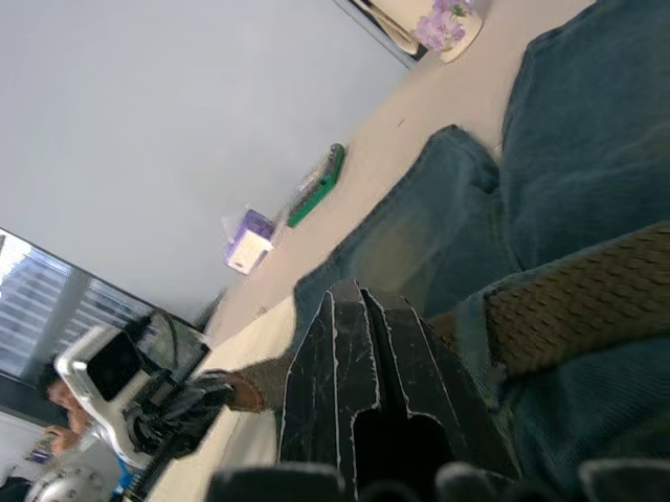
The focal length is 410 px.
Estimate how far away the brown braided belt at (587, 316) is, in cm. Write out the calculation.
Actual span ~ 3.3 cm
Edges: (572, 260), (597, 349)
Span in pixels = sqrt((597 - 572)**2 + (349 - 260)**2) = 92 px
Distance from the camera = focal length * actual span / span in pixels = 410 * 3.3 / 92 = 14.7 cm
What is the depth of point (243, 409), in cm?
27.8
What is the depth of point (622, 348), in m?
0.136
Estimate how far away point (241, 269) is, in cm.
84.1
